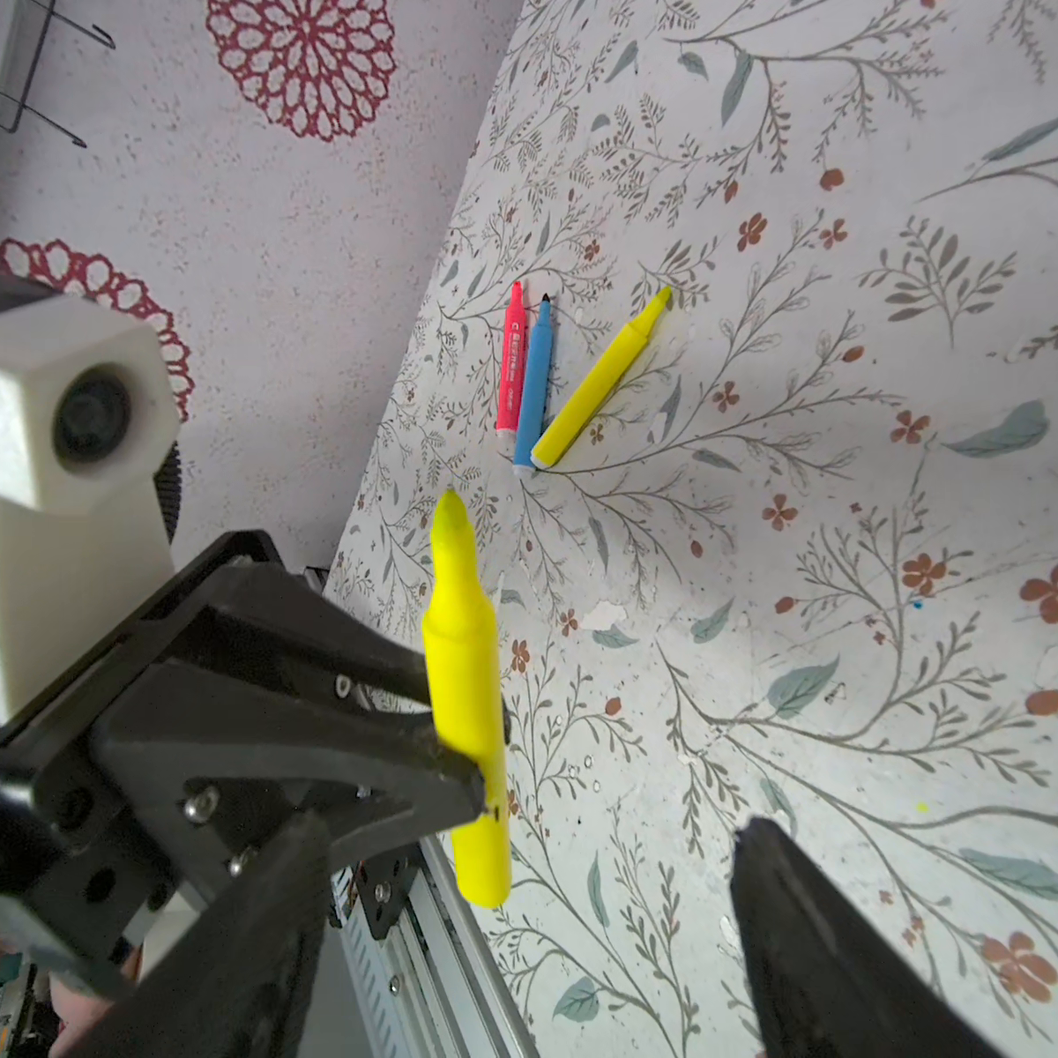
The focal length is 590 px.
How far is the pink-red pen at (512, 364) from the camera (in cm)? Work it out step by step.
Physical span ~ 11.8 cm
Edges: (505, 441), (521, 285)
Span in the image = sqrt((521 - 505)**2 + (441 - 285)**2) = 157 px
Depth = focal length * physical span / span in the image = 590 * 11.8 / 157 = 44.3 cm
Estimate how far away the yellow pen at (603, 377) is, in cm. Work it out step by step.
Physical span ~ 12.1 cm
Edges: (537, 466), (670, 288)
Span in the image = sqrt((670 - 537)**2 + (466 - 288)**2) = 222 px
Depth = focal length * physical span / span in the image = 590 * 12.1 / 222 = 32.2 cm
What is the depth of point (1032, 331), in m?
0.189
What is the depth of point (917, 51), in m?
0.241
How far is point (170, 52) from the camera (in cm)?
51.1
